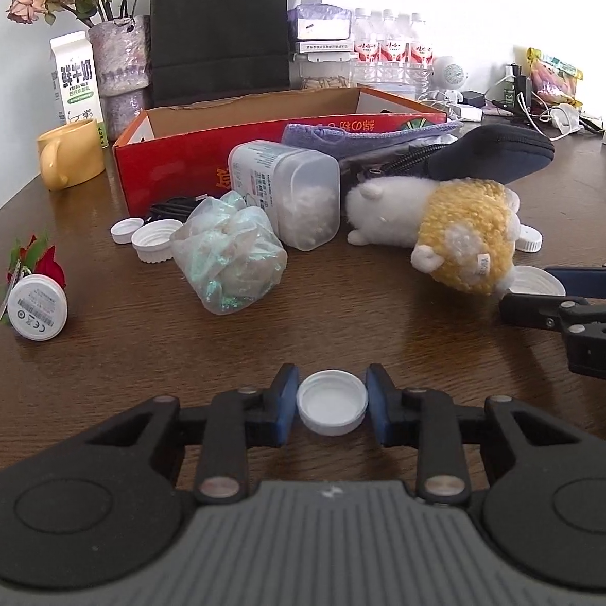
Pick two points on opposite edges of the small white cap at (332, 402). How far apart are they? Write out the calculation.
Actual span: about 2.5 cm
Edges: (332, 369), (332, 436)
Apparent span = 436 - 369 = 67 px
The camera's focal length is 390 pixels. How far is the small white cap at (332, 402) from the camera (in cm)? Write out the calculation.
Distance from the camera = focal length * actual span / apparent span = 390 * 2.5 / 67 = 14.6 cm
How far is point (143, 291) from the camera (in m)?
0.23
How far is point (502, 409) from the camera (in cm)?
8.9
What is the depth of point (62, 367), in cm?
17.1
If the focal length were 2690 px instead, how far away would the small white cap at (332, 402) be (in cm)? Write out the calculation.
Distance from the camera = focal length * actual span / apparent span = 2690 * 2.5 / 67 = 100.4 cm
